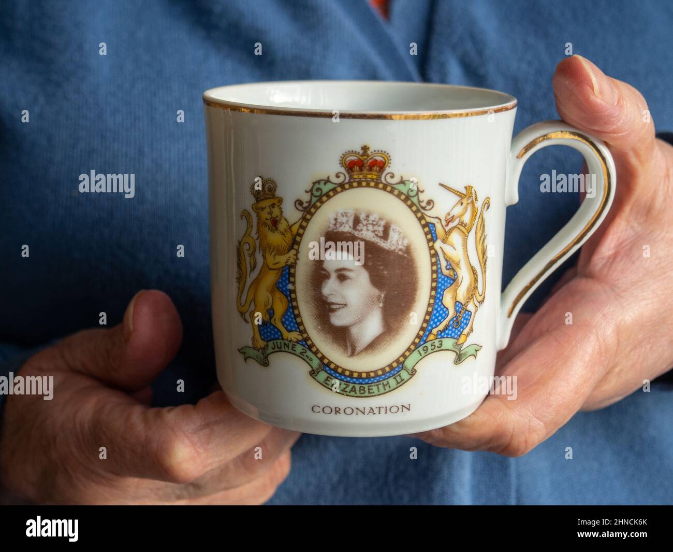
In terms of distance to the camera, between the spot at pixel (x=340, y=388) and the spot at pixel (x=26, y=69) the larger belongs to the spot at pixel (x=26, y=69).
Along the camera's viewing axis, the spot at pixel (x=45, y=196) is 341 millimetres out.
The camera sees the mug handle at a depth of 288 millimetres.
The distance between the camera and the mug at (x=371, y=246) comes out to 256 millimetres.
